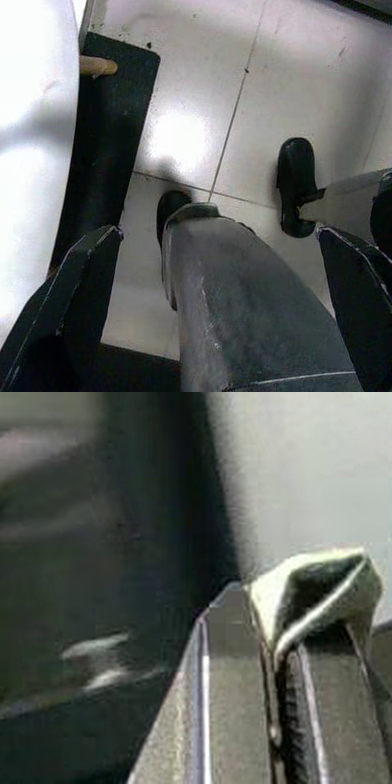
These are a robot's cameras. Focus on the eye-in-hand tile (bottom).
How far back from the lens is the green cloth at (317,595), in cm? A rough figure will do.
Around 9 centimetres
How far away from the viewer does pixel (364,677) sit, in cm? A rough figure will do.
Around 8 centimetres
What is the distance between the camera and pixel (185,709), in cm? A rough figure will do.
Around 8 centimetres
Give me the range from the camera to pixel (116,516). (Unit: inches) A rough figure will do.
Around 33 inches
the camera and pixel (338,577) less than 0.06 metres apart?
No
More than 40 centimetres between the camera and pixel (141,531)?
Yes
